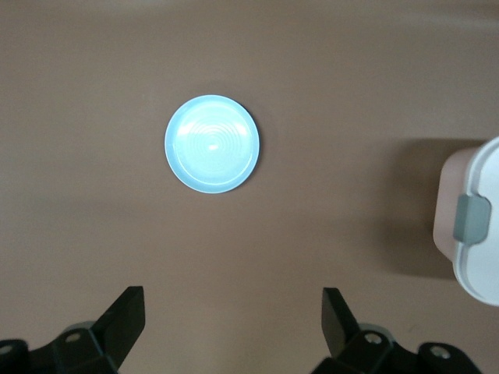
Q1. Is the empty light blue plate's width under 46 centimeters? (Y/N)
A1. Y

